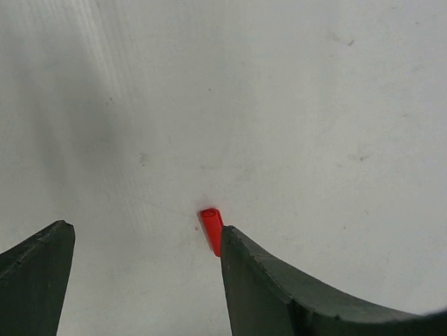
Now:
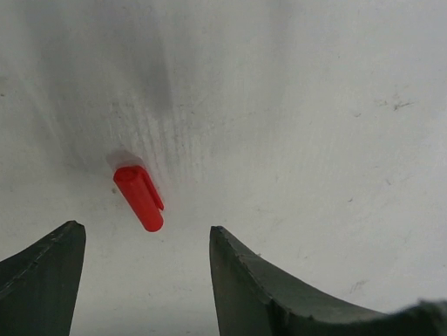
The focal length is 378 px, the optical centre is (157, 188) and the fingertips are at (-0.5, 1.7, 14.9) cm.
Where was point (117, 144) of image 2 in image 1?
[201, 192]
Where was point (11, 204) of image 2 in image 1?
[131, 242]
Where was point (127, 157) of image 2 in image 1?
[208, 202]
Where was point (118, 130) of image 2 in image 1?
[204, 183]
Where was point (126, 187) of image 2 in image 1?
[206, 222]
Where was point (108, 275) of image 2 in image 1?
[184, 302]
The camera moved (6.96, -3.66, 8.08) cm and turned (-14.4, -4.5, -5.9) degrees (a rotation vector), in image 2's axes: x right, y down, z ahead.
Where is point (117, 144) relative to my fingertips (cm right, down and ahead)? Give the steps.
Same point in image 1: (201, 192)
Lens distortion: small
Without the rotation = (201, 192) rotated by (14.4, 4.5, 5.9) degrees = (238, 101)
Disparity in x = 238 - 117 = 121 px
Pixels from centre = 238 - 157 = 81 px
Depth = (focal length * move right - pixels from centre * move ahead) / disparity = (378 * 6.96 - 81 * 8.08) / 121 = (2630.88 - 654.48) / 121 = 1976.4 / 121 = 16.3 cm
Right of the camera = (x - centre x) * depth / focal length = (117 - 157) * 16.3 / 378 = -1.7 cm
Down from the camera = (y - centre y) * depth / focal length = (144 - 188) * 16.3 / 378 = -1.9 cm
Offset = (right, down, depth) - fingertips = (-1.7, -1.9, 16.3) - (-0.5, 1.7, 14.9) = (-1.2, -3.6, 1.4) cm
Between the fingers? no
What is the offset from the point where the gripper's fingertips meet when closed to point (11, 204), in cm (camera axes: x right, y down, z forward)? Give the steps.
Same point in image 1: (131, 242)
Lens distortion: small
Without the rotation = (131, 242) rotated by (14.4, 4.5, 5.9) degrees = (160, 145)
Disparity in x = 160 - 11 = 149 px
Pixels from centre = 160 - 157 = 3 px
Depth = (focal length * move right - pixels from centre * move ahead) / disparity = (378 * 6.96 - 3 * 8.08) / 149 = (2630.88 - 24.24) / 149 = 2606.64 / 149 = 17.5 cm
Right of the camera = (x - centre x) * depth / focal length = (11 - 157) * 17.5 / 378 = -6.8 cm
Down from the camera = (y - centre y) * depth / focal length = (204 - 188) * 17.5 / 378 = 0.7 cm
Offset = (right, down, depth) - fingertips = (-6.8, 0.7, 17.5) - (-0.5, 1.7, 14.9) = (-6.3, -1.0, 2.6) cm
Between the fingers? no
